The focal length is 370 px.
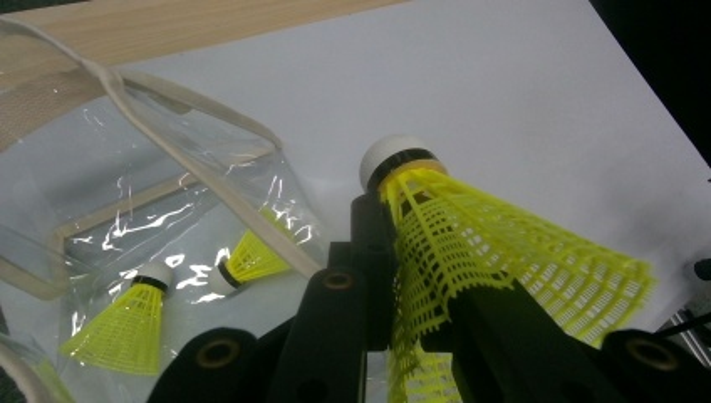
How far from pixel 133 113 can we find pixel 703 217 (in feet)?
2.183

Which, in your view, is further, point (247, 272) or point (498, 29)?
point (498, 29)

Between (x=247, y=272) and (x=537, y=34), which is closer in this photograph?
(x=247, y=272)

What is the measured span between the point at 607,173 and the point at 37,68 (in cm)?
64.8

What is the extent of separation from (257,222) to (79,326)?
237 millimetres

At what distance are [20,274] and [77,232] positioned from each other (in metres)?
0.077

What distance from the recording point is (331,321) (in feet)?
0.204

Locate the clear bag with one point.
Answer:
(168, 193)

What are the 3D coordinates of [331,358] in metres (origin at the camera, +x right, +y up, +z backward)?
(-0.004, -0.023, -0.054)

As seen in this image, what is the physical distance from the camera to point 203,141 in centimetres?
34.8

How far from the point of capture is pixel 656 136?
1.692 ft

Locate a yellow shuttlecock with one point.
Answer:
[495,261]

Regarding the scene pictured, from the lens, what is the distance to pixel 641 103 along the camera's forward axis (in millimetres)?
528

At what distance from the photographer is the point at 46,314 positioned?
282mm

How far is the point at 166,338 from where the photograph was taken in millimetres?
298

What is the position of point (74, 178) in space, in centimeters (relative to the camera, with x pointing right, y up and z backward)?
(-24.4, 2.0, -31.3)

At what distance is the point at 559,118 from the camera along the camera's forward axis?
0.481 meters

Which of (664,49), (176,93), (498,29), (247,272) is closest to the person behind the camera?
(176,93)

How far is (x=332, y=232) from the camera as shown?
1.175 ft
